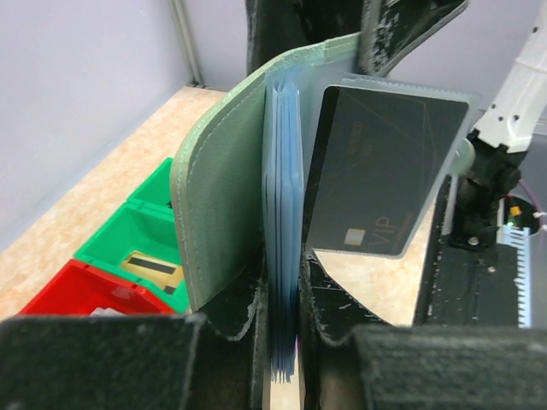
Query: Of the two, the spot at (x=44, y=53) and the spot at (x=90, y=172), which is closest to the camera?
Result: Between the spot at (x=44, y=53) and the spot at (x=90, y=172), the one more in the foreground is the spot at (x=44, y=53).
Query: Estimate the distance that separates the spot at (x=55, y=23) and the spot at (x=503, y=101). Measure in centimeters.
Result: The distance from the spot at (x=55, y=23) to the spot at (x=503, y=101) is 77.5 centimeters.
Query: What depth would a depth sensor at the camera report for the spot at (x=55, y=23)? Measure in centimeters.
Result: The spot at (x=55, y=23) has a depth from the camera of 69.5 centimeters.
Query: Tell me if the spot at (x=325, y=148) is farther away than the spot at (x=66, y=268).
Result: no
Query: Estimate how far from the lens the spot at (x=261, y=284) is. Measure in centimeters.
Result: In this image, the depth of the spot at (x=261, y=284) is roughly 10.4 centimeters.
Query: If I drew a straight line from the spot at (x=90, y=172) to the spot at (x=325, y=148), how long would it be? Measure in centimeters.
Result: From the spot at (x=90, y=172) to the spot at (x=325, y=148) it is 79.7 centimeters.
